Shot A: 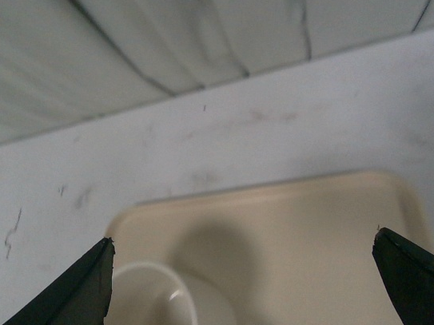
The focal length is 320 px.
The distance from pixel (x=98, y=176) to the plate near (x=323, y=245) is 29.1 cm.
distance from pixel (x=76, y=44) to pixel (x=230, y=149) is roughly 18.9 cm
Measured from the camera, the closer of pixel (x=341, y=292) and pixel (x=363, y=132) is pixel (x=341, y=292).
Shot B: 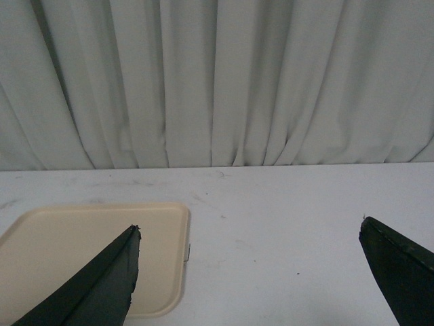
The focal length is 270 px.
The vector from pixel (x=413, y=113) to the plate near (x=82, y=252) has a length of 68.2 cm.
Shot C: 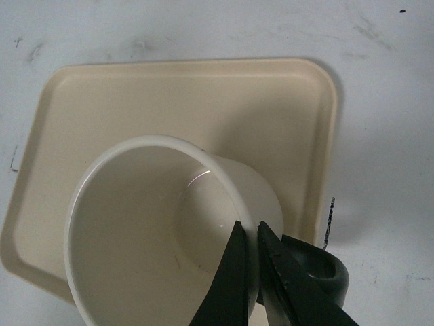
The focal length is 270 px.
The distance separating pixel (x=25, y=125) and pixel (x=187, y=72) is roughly 22.6 cm.
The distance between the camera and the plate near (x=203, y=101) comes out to 22.6 cm.
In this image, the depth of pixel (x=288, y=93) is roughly 20.0 cm.
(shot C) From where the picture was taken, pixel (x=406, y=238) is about 16.0 cm away.
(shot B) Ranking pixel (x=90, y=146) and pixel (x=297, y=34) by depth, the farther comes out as pixel (x=90, y=146).
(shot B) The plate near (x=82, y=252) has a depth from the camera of 42.5 cm.
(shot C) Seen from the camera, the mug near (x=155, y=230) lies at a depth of 17.9 cm.
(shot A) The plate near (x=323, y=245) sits 26.4 cm from the camera.
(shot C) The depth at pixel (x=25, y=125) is 32.2 cm.
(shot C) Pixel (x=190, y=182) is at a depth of 18.9 cm.
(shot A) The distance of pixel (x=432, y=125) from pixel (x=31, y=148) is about 53.5 cm.
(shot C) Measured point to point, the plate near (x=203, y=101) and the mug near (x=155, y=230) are 11.1 cm apart.
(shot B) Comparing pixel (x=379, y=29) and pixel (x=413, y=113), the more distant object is pixel (x=413, y=113).
